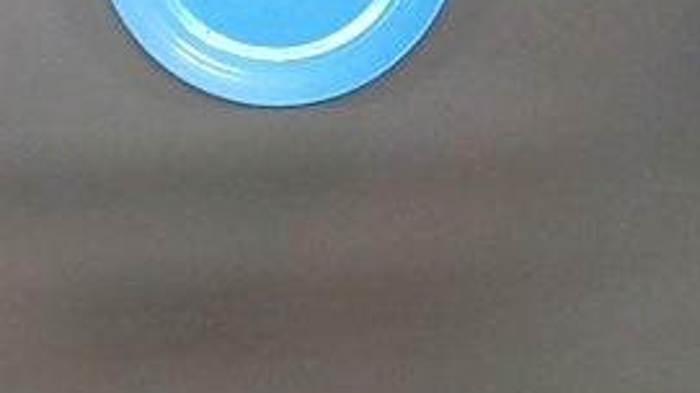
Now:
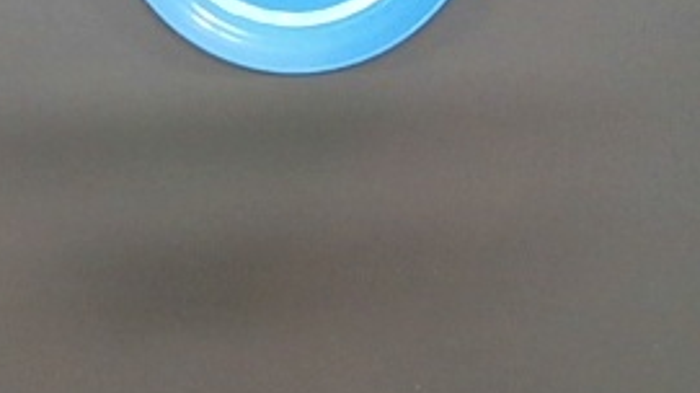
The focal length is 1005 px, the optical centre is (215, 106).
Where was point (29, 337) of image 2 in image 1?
[12, 364]
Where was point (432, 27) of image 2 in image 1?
[408, 63]
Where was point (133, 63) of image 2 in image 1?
[118, 95]
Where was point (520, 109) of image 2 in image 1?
[492, 143]
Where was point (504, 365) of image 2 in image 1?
out of view
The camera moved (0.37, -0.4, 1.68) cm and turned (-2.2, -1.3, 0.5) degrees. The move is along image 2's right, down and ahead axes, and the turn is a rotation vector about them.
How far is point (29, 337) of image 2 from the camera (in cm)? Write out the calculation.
Same point in image 1: (12, 364)
Lens distortion: small
Without the rotation = (12, 364) rotated by (2.2, 1.3, -0.5) degrees = (39, 324)
Parallax in y = 324 − 337 = -13 px
Pixels from centre = 324 − 106 = 218 px
Depth = (focal length × move down − pixels from centre × move ahead) / parallax = (1005 × (-0.4) − 218 × 1.68) / (-13) = (-402 − 366.24) / (-13) = -768.24 / (-13) = 59.1 cm
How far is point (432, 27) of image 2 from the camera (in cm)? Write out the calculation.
Same point in image 1: (408, 63)
Lens distortion: small
Without the rotation = (408, 63) rotated by (2.2, 1.3, -0.5) degrees = (432, 22)
Parallax in y = 22 − 27 = -5 px, too small to triangulate
Depth by eye ≈ 55.7 cm
